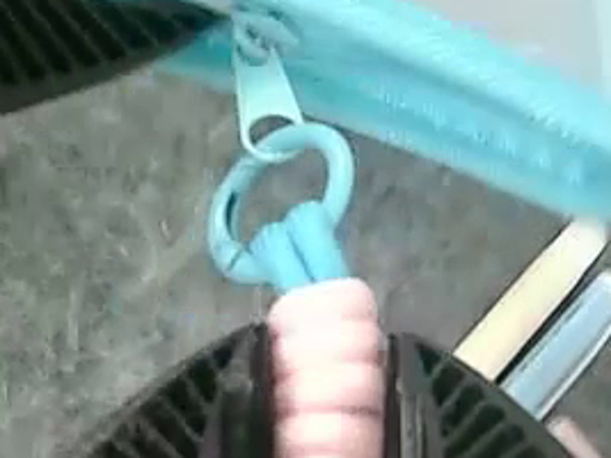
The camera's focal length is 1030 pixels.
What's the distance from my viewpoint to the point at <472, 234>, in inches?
10.6 inches
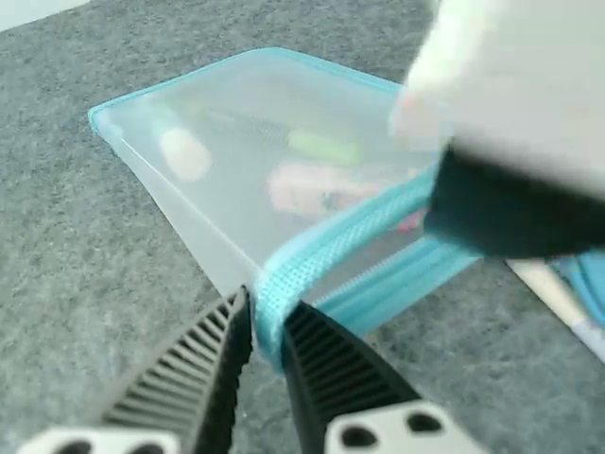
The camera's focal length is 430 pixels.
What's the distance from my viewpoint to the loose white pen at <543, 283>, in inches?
7.1 inches
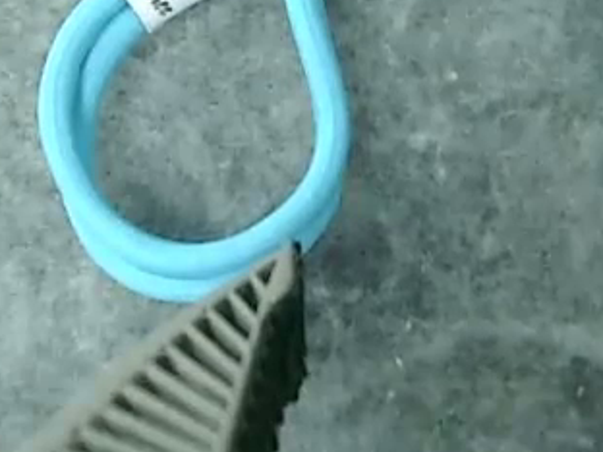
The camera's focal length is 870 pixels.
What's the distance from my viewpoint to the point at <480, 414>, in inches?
5.8 inches
